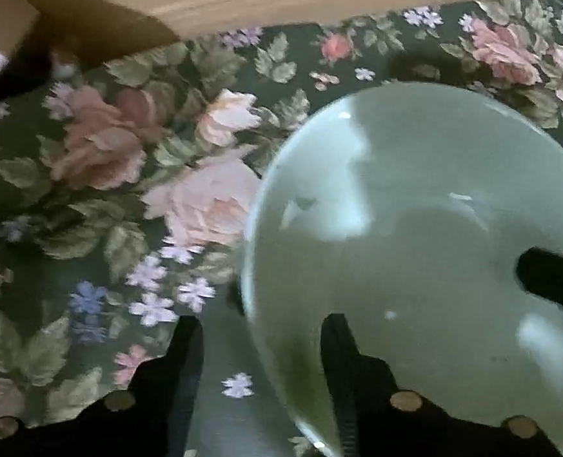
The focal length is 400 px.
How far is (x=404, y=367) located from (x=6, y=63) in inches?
7.71

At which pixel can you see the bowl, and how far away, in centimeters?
(429, 249), 15.9 centimeters

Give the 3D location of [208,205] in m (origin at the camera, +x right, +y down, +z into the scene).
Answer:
(-0.031, -0.010, 0.169)

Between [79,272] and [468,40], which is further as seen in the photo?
[468,40]

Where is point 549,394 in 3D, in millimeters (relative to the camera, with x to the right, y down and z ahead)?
(105, 64, 118)

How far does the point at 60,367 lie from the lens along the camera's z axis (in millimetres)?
137

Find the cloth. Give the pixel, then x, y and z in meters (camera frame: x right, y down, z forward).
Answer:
(56, 223), at (-0.103, -0.002, 0.161)

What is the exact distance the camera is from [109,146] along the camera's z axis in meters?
0.159

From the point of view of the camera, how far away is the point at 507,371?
13.3 centimetres

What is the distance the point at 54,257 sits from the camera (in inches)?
6.11

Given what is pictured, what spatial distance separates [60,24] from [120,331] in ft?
0.530

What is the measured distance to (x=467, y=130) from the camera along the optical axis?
0.144m

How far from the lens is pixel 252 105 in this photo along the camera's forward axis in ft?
0.681

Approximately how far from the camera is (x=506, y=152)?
0.471ft

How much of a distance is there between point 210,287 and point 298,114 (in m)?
0.106

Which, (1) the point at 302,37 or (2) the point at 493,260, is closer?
(2) the point at 493,260

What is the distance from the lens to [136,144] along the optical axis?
0.172 metres

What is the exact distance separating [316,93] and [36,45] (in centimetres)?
15.1
